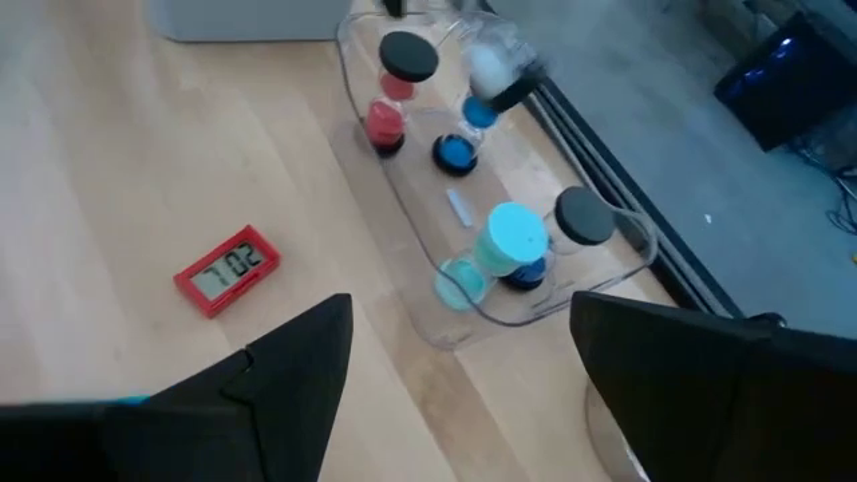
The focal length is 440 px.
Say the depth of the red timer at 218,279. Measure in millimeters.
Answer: Depth: 297 mm.
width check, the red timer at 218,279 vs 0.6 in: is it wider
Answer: Yes.
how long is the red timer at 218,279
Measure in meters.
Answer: Probably 0.062 m.
